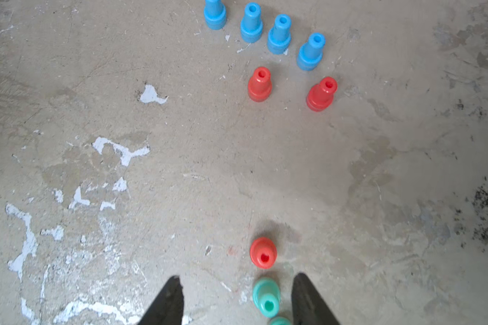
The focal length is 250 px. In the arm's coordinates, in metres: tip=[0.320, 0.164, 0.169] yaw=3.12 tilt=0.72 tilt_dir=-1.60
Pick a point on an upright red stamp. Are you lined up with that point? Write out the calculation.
Upright red stamp: at (262, 252)
Where the gripper would land if lowered vertically: (236, 245)
Gap right in the image ≈ 0.023 m
Gap up in the image ≈ -0.002 m
Image right, in the arm's axes = (cos(yaw), sin(yaw)) = (cos(3.12), sin(3.12)) = (-1.000, 0.022)
Image up, in the arm's axes = (-sin(yaw), cos(yaw)) = (-0.022, -1.000)
Move = gap right * image right + gap up * image up = 0.023 * (-1.000, 0.022) + (-0.002) * (-0.022, -1.000) = (-0.023, 0.003) m
Target = tip + move = (0.320, 0.164) + (-0.023, 0.003) = (0.297, 0.167) m
Distance to move = sqrt((-0.023)^2 + 0.003^2) = 0.023 m
Lined up (within 0.02 m)? 0.023 >= 0.02, so no
